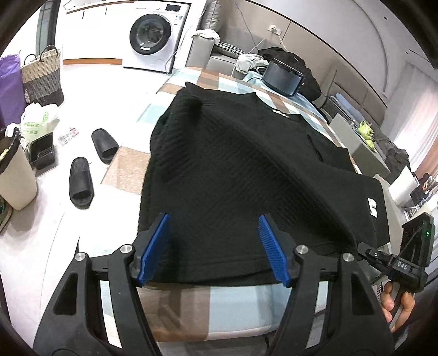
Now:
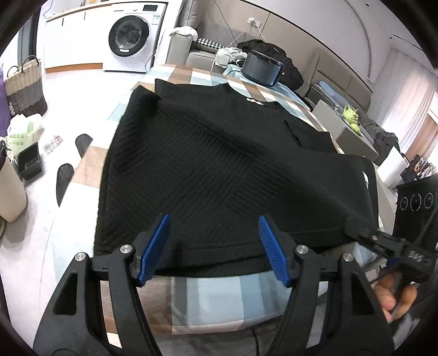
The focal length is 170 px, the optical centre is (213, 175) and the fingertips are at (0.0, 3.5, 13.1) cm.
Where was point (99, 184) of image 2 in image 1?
[139, 191]
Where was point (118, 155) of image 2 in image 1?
[163, 163]
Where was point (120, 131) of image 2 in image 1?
[166, 137]
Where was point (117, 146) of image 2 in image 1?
[162, 154]
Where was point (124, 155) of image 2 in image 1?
[169, 163]
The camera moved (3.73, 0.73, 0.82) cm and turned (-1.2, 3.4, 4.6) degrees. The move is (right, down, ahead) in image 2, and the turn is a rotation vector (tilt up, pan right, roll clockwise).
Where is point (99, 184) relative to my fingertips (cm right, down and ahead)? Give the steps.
In image 1: (139, 191)
Lens distortion: too large to triangulate
Estimated depth: about 17.1 cm
Right of the camera: about -13.7 cm
Down from the camera: about 1.1 cm
Offset = (right, down, depth) - fingertips = (-13.7, 1.1, 17.1) - (0.0, 3.5, 13.1) = (-13.7, -2.4, 4.0) cm
Between the fingers? no
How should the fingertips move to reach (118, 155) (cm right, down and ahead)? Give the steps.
In image 1: (163, 163)
Lens distortion: too large to triangulate
Estimated depth: about 17.1 cm
Right of the camera: about -10.9 cm
Down from the camera: about -2.2 cm
Offset = (right, down, depth) - fingertips = (-10.9, -2.2, 17.1) - (0.0, 3.5, 13.1) = (-10.9, -5.7, 4.0) cm
Between the fingers? no
